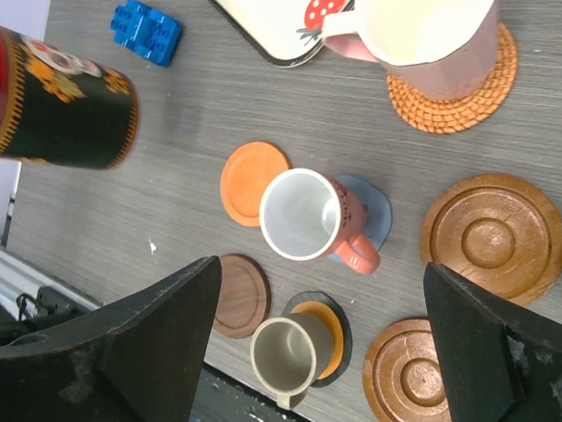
Lateral shift needed to align the end effector with the small dark mug seen at (61,120)? A rough figure will do. Spell it out.

left by two hundred sixteen millimetres

Side of the blue coaster seen at (374,201) with respect to the end effector: left or right?

right

Work out how far the gripper fingertips are from the woven coaster seen at (434,116). A rough figure will do. Spell it out.

two hundred thirty-eight millimetres

how far do the fingers have to go forward to get to the small dark mug seen at (61,120)
A rough figure will do. Spell it out.

one hundred eighty-nine millimetres

